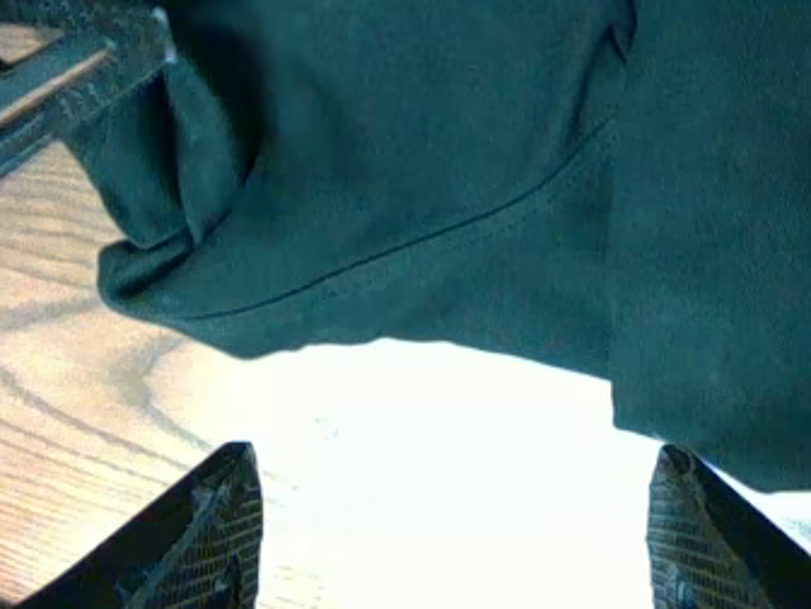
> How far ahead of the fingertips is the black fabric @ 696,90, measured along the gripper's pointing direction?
It's 5.0 inches.
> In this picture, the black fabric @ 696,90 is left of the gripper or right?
My answer: right.
